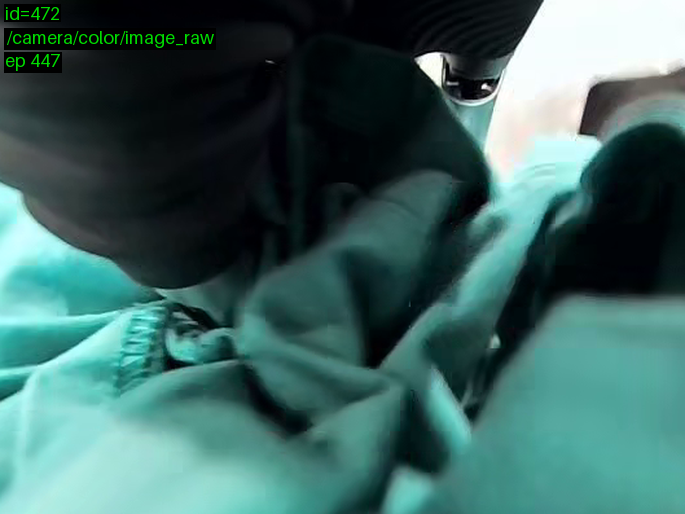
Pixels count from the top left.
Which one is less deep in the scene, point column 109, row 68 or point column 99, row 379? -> Point column 109, row 68
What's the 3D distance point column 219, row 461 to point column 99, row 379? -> 41 millimetres
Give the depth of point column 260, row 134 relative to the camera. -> 82 millimetres
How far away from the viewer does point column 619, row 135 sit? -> 79 millimetres
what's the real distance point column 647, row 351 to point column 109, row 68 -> 93 millimetres
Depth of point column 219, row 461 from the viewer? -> 73 millimetres
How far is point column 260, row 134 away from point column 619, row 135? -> 70 millimetres
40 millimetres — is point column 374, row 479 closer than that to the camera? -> No
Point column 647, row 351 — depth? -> 63 millimetres
